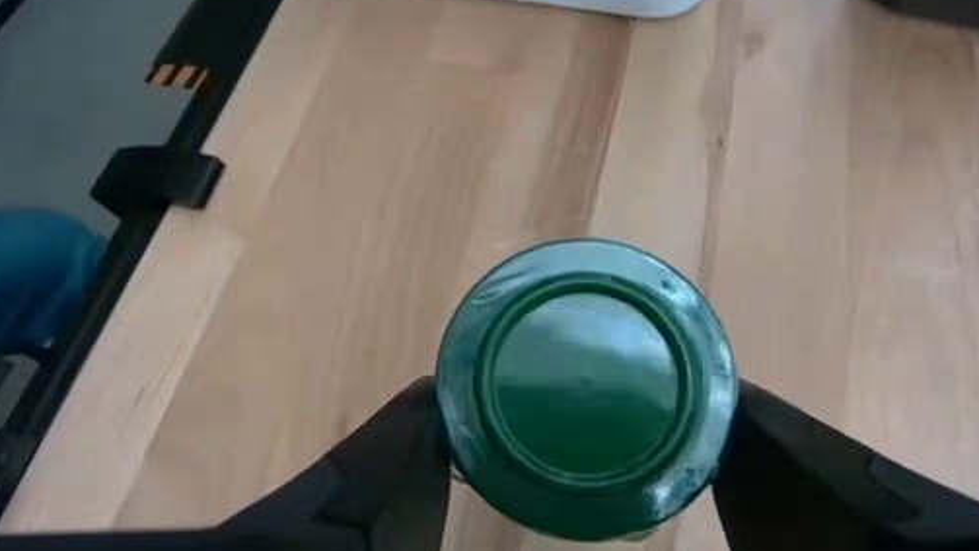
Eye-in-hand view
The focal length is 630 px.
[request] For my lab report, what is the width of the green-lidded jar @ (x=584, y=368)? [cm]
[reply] around 4.1cm
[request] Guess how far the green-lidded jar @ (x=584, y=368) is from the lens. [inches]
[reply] around 3.4in
